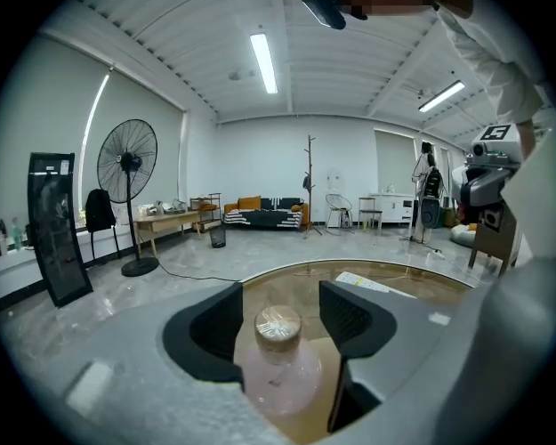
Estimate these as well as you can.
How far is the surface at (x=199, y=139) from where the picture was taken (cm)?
Close to 241.5cm.
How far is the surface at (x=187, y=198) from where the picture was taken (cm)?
Close to 230.3cm.
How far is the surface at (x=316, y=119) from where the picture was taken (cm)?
Close to 269.4cm.
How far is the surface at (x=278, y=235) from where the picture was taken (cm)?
Close to 232.5cm.
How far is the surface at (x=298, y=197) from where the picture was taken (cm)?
Close to 306.9cm.
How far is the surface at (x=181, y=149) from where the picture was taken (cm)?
Close to 214.8cm.
